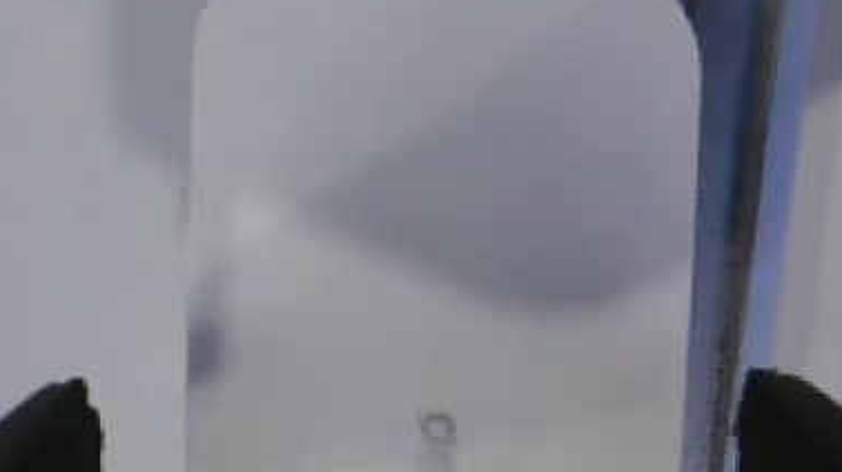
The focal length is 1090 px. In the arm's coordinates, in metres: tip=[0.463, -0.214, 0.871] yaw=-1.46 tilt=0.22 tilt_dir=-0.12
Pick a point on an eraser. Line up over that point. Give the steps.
Eraser: pixel (444, 390)
Spot straight below the gripper: (406, 394)
Error right in the picture: about 0.005 m
Error up in the picture: about 0.000 m
Picture right, in the arm's axes = (cos(yaw), sin(yaw)) = (cos(-1.46), sin(-1.46)) = (0.111, -0.994)
Picture up, in the arm's axes = (-sin(yaw), cos(yaw)) = (0.994, 0.111)
Move = error right * picture right + error up * picture up = 0.005 * (0.111, -0.994) + 0.000 * (0.994, 0.111) = (0.001, -0.005) m
Goal = tip + move = (0.463, -0.214) + (0.001, -0.005) = (0.464, -0.219) m
Length of the move = sqrt(0.001^2 + (-0.005)^2) = 0.005 m
Lined up already (within 0.02 m)? 0.005 < 0.02, so yes
